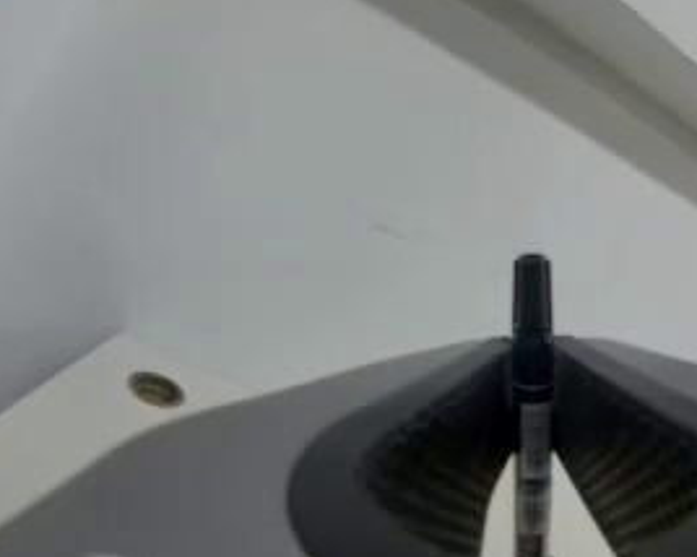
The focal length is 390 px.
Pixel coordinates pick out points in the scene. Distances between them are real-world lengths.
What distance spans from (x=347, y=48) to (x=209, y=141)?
0.234 meters

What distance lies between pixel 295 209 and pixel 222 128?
0.489 ft

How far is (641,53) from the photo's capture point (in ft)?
1.418

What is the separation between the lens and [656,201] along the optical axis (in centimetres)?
57.4

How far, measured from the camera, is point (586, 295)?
600 mm

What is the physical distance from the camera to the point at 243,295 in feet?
1.915

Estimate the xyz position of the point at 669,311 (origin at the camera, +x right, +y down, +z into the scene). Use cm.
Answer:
(60.3, 10.7, 61.6)

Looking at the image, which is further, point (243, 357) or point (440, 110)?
point (243, 357)

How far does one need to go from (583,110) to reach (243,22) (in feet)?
1.875

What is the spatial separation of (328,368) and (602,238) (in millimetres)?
488

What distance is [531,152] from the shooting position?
1.819ft

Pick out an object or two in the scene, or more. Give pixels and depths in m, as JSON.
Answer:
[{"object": "slim black marker", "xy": [531, 389], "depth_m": 0.104}]

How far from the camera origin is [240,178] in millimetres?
557

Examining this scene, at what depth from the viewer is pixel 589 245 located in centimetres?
58.5

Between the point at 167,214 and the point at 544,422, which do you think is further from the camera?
the point at 167,214

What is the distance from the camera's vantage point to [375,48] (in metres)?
0.524

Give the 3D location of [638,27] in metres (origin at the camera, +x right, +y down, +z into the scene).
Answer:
(0.405, -0.360, 0.382)
